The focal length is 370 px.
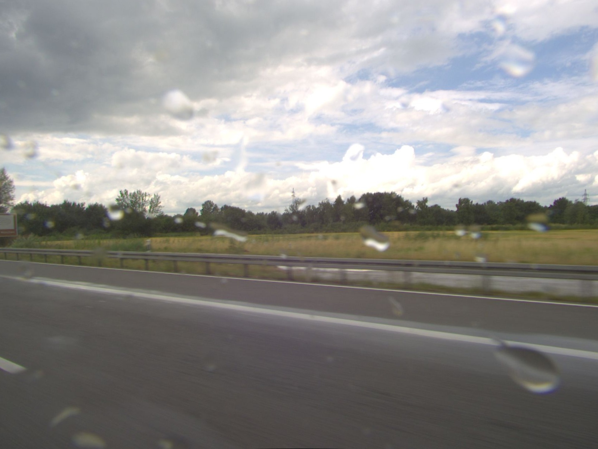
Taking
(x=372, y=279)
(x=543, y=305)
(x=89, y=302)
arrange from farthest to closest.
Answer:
1. (x=372, y=279)
2. (x=89, y=302)
3. (x=543, y=305)

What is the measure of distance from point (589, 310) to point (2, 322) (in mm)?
10610

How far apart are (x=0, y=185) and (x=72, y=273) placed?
39508 mm

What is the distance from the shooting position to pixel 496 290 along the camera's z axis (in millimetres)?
9998

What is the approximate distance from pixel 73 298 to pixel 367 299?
6796mm

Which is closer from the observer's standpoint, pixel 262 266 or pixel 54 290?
pixel 54 290

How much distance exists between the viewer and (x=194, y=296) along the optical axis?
8734 millimetres

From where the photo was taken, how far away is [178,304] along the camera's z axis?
770 centimetres

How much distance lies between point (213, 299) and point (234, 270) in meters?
6.34

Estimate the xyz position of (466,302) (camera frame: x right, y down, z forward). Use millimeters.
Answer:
(3534, 1584, 7730)

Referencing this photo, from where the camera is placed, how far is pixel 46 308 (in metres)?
7.46

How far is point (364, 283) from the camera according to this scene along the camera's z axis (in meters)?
11.3

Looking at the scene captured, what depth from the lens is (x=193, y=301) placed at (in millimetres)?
7937

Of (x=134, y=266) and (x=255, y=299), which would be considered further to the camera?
(x=134, y=266)

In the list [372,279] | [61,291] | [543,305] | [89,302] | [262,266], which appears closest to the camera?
[543,305]

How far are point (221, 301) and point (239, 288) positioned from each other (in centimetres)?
208

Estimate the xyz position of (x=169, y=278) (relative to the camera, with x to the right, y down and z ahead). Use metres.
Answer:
(-4.36, 1.75, 12.31)

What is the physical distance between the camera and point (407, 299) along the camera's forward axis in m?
8.10

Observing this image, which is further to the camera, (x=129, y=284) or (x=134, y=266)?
(x=134, y=266)

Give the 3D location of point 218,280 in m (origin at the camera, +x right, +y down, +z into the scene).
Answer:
(-2.61, 1.72, 11.82)

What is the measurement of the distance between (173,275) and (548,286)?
1228cm

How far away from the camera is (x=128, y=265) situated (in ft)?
59.8

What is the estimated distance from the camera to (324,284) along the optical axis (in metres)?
10.6
